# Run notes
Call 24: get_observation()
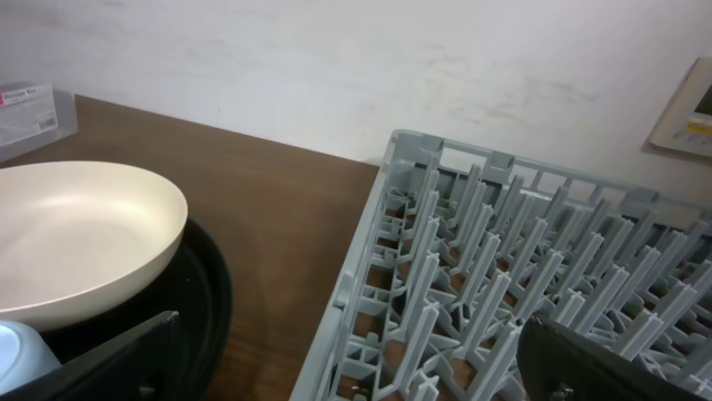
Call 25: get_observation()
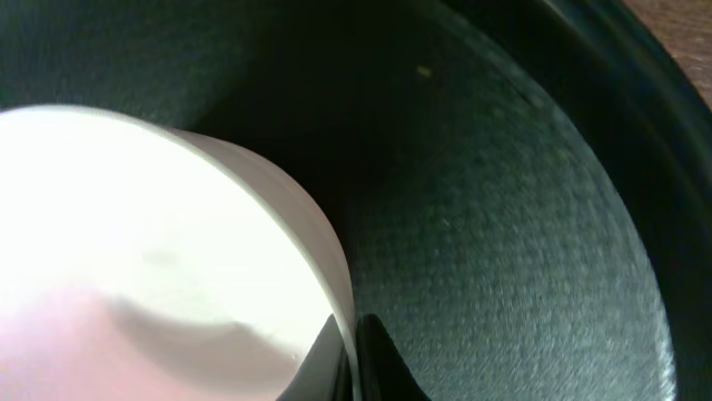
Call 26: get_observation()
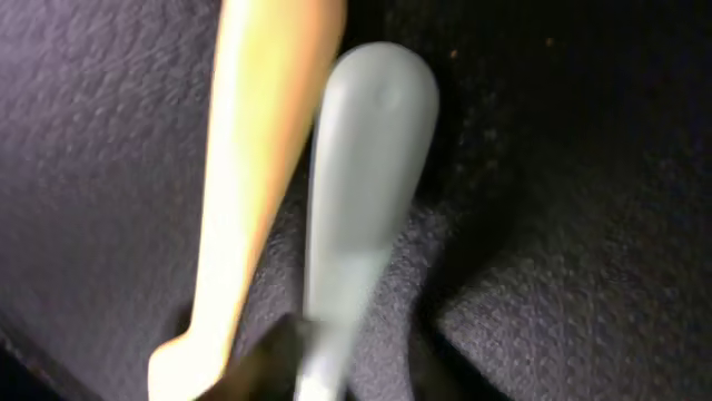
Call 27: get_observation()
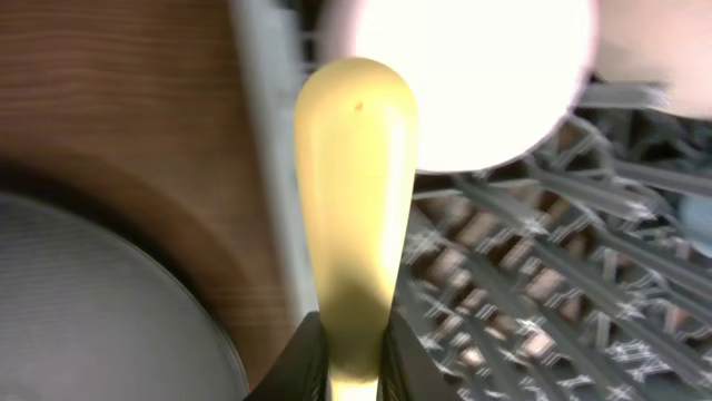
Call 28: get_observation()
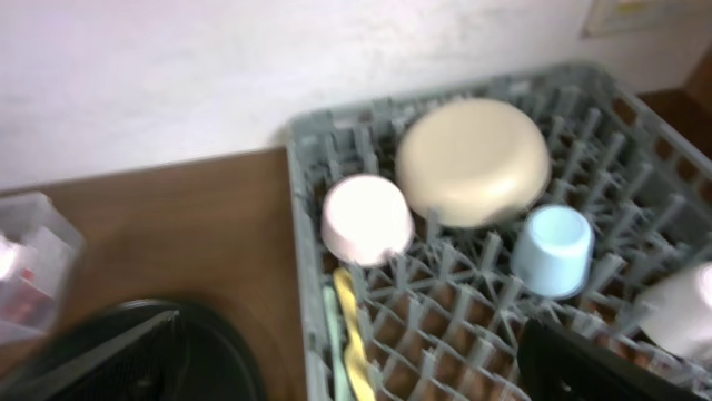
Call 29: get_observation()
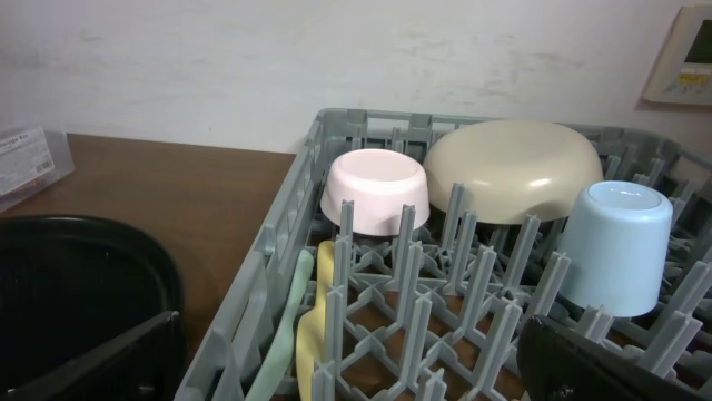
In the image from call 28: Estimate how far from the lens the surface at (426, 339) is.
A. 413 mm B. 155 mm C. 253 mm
A.

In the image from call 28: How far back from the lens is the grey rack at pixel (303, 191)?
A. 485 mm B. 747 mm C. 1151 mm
A.

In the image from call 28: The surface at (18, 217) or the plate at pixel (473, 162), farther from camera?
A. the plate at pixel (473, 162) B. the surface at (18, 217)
B.

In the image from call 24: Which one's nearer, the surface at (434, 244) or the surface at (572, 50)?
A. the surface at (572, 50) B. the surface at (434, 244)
B.

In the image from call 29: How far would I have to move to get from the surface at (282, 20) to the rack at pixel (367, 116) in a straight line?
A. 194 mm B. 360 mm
A.

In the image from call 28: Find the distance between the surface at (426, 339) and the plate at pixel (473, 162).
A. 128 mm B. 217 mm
B.

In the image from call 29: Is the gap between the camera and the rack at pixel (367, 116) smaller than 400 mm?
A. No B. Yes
A.

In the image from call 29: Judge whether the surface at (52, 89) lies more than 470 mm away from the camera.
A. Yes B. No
A.

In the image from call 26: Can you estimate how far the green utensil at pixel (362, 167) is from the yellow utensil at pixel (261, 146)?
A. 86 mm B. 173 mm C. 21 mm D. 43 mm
C.

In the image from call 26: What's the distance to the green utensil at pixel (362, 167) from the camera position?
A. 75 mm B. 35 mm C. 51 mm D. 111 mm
A.

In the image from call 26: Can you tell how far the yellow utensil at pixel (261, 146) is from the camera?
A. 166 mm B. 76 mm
B.

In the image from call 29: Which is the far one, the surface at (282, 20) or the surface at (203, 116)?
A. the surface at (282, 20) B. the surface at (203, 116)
B.

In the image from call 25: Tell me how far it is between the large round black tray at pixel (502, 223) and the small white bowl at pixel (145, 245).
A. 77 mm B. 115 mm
B.

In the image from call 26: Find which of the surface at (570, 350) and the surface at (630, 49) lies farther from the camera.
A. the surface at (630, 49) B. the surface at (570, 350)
B.

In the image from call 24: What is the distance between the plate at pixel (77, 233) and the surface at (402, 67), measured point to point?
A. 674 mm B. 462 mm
B.

